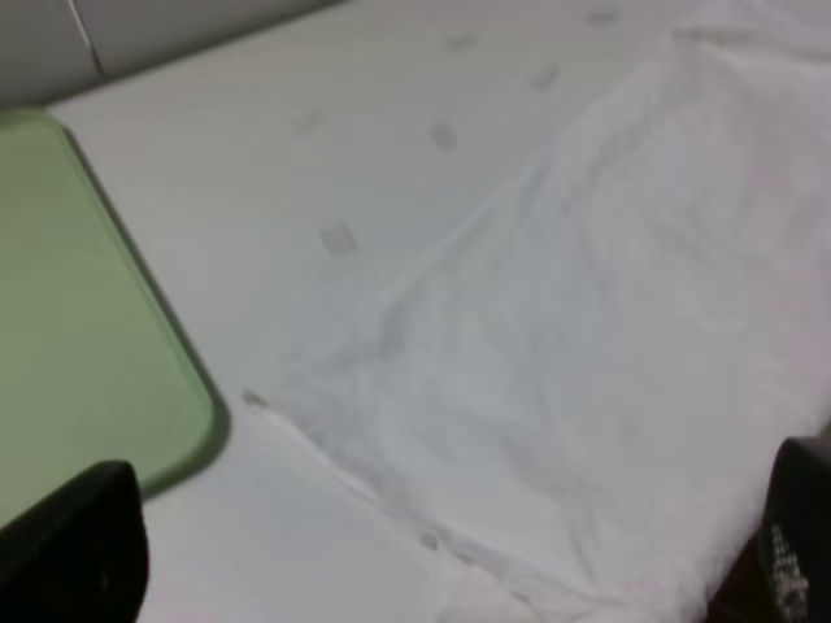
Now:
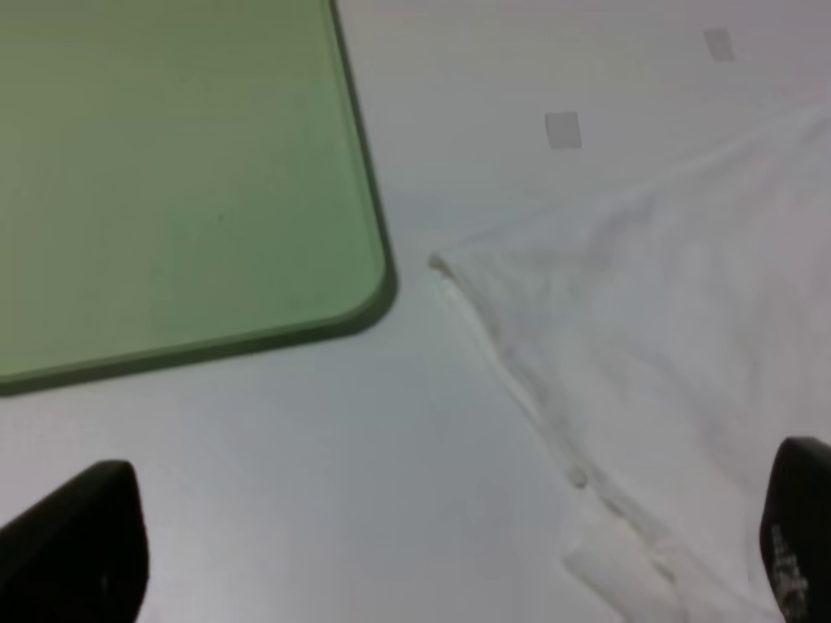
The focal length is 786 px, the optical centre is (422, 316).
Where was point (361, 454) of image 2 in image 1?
[230, 593]
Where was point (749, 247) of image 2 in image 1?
[507, 301]
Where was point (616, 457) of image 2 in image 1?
[453, 512]
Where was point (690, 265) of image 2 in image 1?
[465, 330]
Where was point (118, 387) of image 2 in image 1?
out of view
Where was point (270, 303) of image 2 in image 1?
hidden
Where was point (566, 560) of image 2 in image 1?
[438, 618]
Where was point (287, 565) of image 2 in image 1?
out of view
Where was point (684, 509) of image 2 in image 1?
[520, 536]
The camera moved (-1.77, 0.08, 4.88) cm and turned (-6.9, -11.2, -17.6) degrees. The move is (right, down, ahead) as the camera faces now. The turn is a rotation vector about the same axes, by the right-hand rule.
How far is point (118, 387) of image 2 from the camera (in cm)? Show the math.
Match in image 1: out of view, so can't triangulate
Depth by eye ≈ 38.9 cm
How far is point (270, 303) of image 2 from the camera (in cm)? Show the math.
Match in image 1: hidden, so can't triangulate
Depth by eye ≈ 40.8 cm
